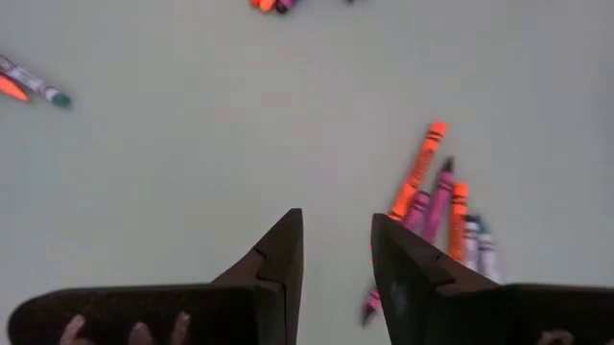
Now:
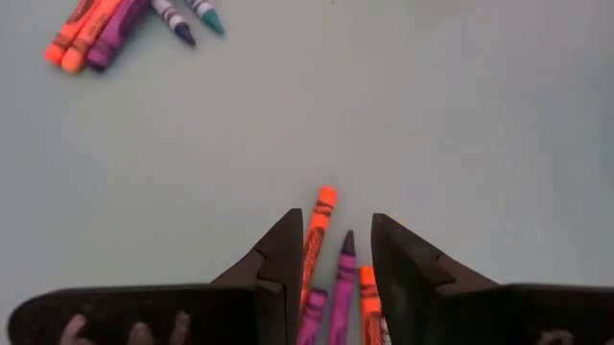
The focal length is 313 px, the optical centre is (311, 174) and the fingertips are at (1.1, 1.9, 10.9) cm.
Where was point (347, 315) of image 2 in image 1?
[442, 213]
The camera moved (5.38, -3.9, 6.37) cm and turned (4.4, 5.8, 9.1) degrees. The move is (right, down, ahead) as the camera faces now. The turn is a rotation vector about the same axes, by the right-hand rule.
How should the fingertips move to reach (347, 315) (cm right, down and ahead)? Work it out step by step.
Same point in image 1: (442, 213)
Lens distortion: small
Corrected for the turn = (442, 213) rotated by (-4.4, -5.8, -9.1) degrees = (414, 217)
Disparity in y = 217 − 315 = -98 px
Pixels from centre = 217 − 174 = 43 px
Depth = (focal length × move down − pixels from centre × move ahead) / disparity = (313 × (-3.9) − 43 × 6.37) / (-98) = (-1220.7 − 273.91) / (-98) = -1494.61 / (-98) = 15.3 cm
Right of the camera = (x − centre x) × depth / focal length = (347 − 311) × 15.3 / 313 = 1.8 cm
Down from the camera = (y − centre y) × depth / focal length = (315 − 174) × 15.3 / 313 = 6.9 cm
Offset = (right, down, depth) − fingertips = (1.8, 6.9, 15.3) − (1.1, 1.9, 10.9) = (0.7, 5.0, 4.4) cm
Is that point where the fingertips would close? no
